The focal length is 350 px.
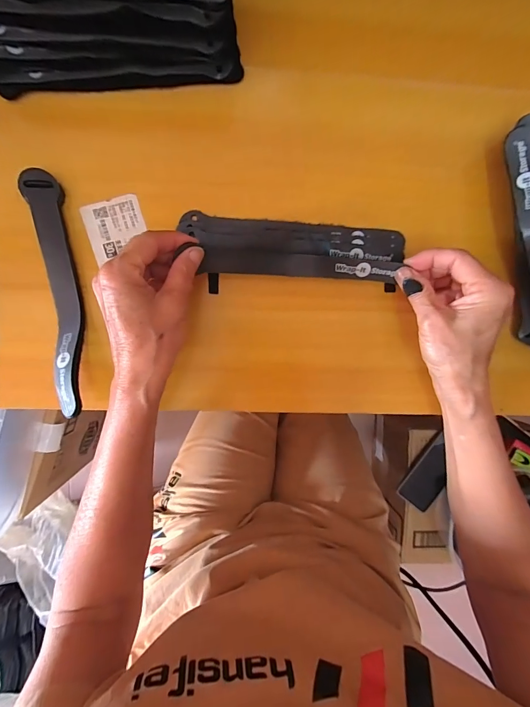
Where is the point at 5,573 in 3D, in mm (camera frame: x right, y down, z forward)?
(-454, 384, 605)

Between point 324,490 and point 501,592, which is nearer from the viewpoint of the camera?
point 501,592

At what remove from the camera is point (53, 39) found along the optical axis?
252mm

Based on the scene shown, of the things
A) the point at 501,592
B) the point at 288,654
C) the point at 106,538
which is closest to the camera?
the point at 288,654

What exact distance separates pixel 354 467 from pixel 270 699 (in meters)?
0.32

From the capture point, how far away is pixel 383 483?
31.25 inches

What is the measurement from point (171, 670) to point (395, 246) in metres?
0.35

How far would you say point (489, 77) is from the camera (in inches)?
12.73

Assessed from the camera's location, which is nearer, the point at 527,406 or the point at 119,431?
the point at 119,431

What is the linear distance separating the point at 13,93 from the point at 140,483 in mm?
336

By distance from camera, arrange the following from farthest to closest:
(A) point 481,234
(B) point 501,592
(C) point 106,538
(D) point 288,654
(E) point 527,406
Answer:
(E) point 527,406 > (A) point 481,234 > (B) point 501,592 > (C) point 106,538 > (D) point 288,654

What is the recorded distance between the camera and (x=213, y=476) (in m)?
0.43

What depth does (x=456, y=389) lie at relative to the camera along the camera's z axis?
0.27m

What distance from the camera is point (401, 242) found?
1.039ft

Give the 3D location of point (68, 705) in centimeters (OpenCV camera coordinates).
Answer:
(-11.8, 21.0, 20.7)

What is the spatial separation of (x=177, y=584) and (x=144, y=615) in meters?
0.04

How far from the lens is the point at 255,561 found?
13.57 inches

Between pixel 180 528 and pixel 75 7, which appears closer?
pixel 75 7

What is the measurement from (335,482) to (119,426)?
12.50 inches

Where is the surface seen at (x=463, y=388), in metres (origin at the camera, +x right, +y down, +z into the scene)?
(0.152, 0.027, 0.267)

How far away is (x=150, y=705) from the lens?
19.1 centimetres

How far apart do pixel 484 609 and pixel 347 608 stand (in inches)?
5.22

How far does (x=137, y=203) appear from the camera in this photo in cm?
30.0
